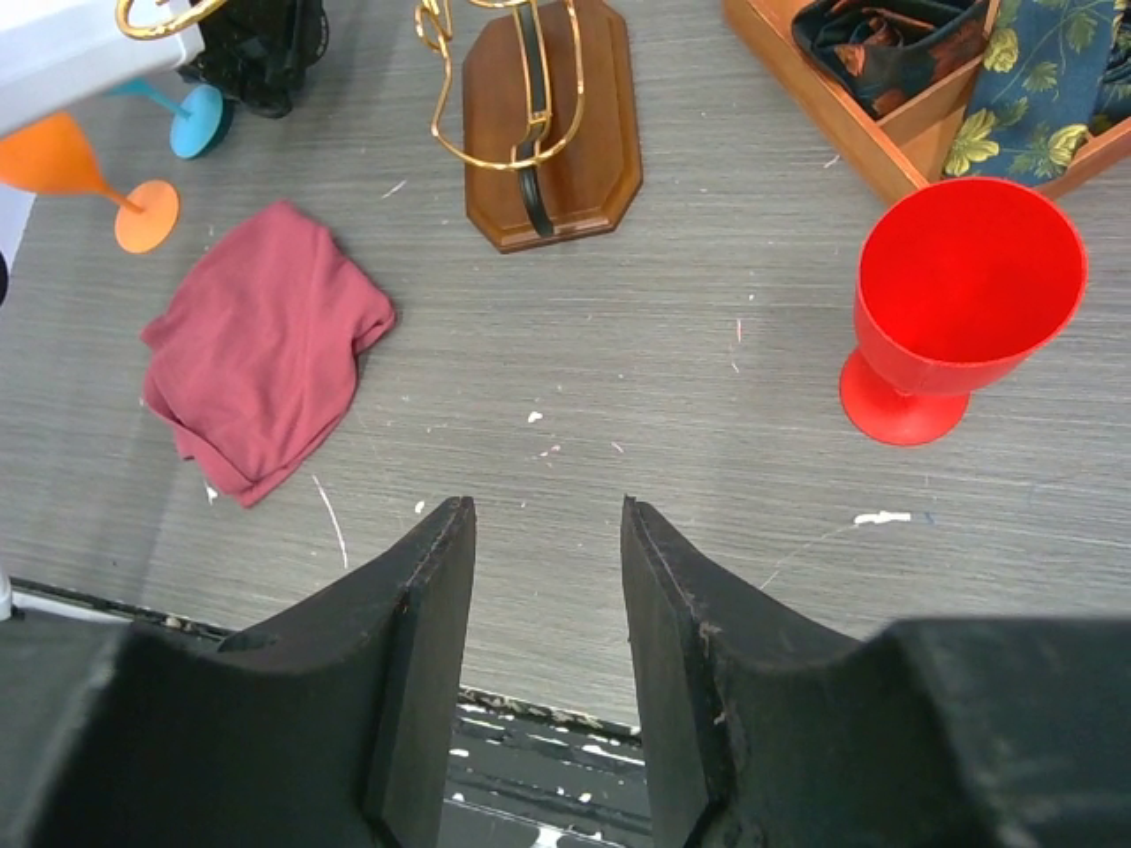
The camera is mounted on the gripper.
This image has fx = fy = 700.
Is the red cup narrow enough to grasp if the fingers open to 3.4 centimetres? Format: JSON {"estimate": false}
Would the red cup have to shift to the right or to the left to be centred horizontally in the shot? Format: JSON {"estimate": "left"}
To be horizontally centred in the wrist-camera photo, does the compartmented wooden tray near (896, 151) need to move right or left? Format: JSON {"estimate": "left"}
